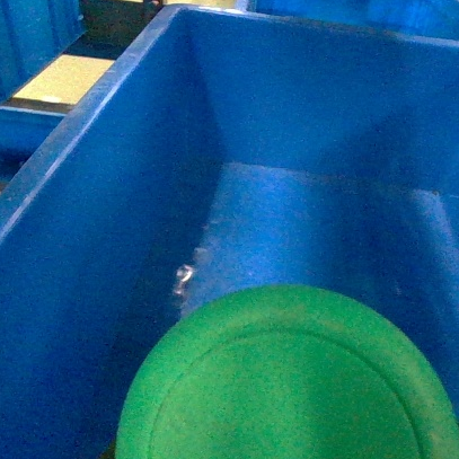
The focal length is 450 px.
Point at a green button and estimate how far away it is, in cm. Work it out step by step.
Location: (289, 405)
Edges: (126, 398), (448, 398)
Size in the image = 448 - 126 = 322 px
True size ~ 4.9 cm
Distance = focal length * true size / size in the image = 450 * 4.9 / 322 = 6.8 cm
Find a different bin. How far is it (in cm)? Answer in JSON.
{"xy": [9, 254], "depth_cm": 18.9}
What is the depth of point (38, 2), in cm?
67.4
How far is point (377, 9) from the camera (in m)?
0.830
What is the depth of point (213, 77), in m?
0.483
